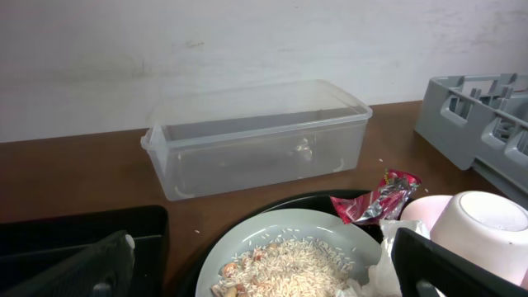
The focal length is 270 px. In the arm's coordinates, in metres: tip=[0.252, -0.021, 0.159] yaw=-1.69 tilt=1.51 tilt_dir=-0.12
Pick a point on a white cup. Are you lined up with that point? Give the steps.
White cup: at (487, 227)
Going straight down, the gripper lands: below the image
Gap right in the image: about 0.166 m
Gap up in the image: about 0.079 m
Image right, in the arm's axes = (cos(yaw), sin(yaw)) = (cos(-1.69), sin(-1.69)) = (-0.119, -0.993)
Image up, in the arm's axes = (-sin(yaw), cos(yaw)) = (0.993, -0.119)
Move = gap right * image right + gap up * image up = 0.166 * (-0.119, -0.993) + 0.079 * (0.993, -0.119) = (0.059, -0.174) m
New position = tip + move = (0.252, -0.021) + (0.059, -0.174) = (0.311, -0.195) m
Length of the move = sqrt(0.059^2 + (-0.174)^2) = 0.184 m
Lined up (within 0.02 m)? 0.184 >= 0.02, so no
